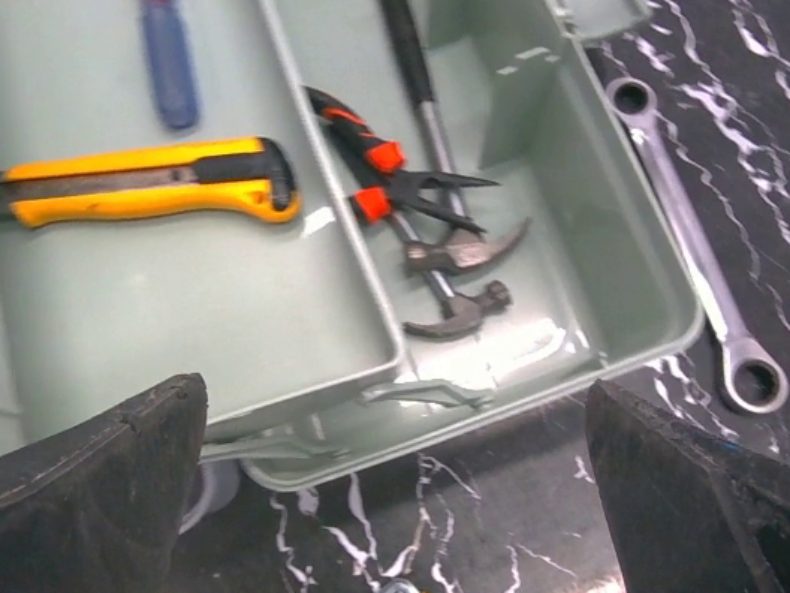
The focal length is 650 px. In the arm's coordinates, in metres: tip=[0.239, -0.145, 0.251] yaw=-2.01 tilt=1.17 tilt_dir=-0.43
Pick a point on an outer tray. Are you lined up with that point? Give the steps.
Outer tray: pixel (222, 295)
Going straight down, the gripper lands at: (402, 447)
Offset right in the picture ≈ -0.076 m
Offset up in the picture ≈ 0.061 m
Picture right, in the arm's axes = (cos(yaw), sin(yaw)) = (cos(-2.01), sin(-2.01)) = (-0.425, -0.905)
Picture up, in the arm's axes = (-sin(yaw), cos(yaw)) = (0.905, -0.425)
Move = offset right × picture right + offset up × picture up = -0.076 × (-0.425, -0.905) + 0.061 × (0.905, -0.425) = (0.088, 0.043) m
New position = tip + move = (0.239, -0.145) + (0.088, 0.043) = (0.327, -0.102) m
Distance to move = √(0.088² + 0.043²) = 0.098 m
Lined up (within 0.02 m)? 0.098 ≥ 0.02, so no
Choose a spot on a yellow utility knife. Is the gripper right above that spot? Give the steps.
Yellow utility knife: pixel (222, 174)
Going straight down, the gripper lands at: (402, 447)
Offset right in the picture ≈ -0.076 m
Offset up in the picture ≈ 0.109 m
Picture right, in the arm's axes = (cos(yaw), sin(yaw)) = (cos(-2.01), sin(-2.01)) = (-0.425, -0.905)
Picture up, in the arm's axes = (-sin(yaw), cos(yaw)) = (0.905, -0.425)
Move = offset right × picture right + offset up × picture up = -0.076 × (-0.425, -0.905) + 0.109 × (0.905, -0.425) = (0.131, 0.022) m
New position = tip + move = (0.239, -0.145) + (0.131, 0.022) = (0.370, -0.123) m
Distance to move = √(0.131² + 0.022²) = 0.133 m
Lined up (within 0.02 m)? 0.133 ≥ 0.02, so no
